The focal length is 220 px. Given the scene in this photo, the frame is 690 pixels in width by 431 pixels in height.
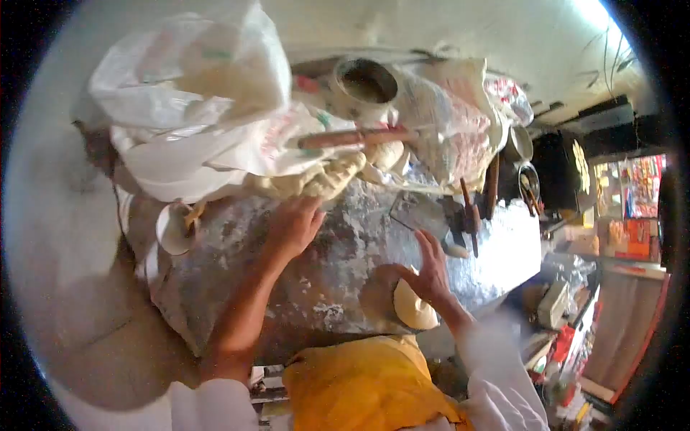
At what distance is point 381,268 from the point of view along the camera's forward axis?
0.562 metres

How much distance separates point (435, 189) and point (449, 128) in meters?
0.180

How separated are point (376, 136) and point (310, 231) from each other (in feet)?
0.903

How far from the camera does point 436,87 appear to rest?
45.0cm

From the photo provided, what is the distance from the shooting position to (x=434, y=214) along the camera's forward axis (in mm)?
594

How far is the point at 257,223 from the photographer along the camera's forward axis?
0.522m

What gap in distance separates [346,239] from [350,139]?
0.802ft

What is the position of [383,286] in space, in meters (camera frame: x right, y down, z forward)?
(0.119, 0.180, 0.565)

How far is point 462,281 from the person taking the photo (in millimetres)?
598

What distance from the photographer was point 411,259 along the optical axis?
57.6 cm

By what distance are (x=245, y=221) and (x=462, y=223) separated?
2.031 ft

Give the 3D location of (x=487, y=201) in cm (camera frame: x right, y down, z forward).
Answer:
(49.5, -6.0, 61.9)

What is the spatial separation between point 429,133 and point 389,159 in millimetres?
135

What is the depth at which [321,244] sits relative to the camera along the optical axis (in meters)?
0.556

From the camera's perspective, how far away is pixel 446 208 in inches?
23.55

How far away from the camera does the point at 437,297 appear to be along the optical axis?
1.302ft

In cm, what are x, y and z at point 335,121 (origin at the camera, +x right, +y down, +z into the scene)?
(-1.0, -22.7, 48.0)

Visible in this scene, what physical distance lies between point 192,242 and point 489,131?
838mm
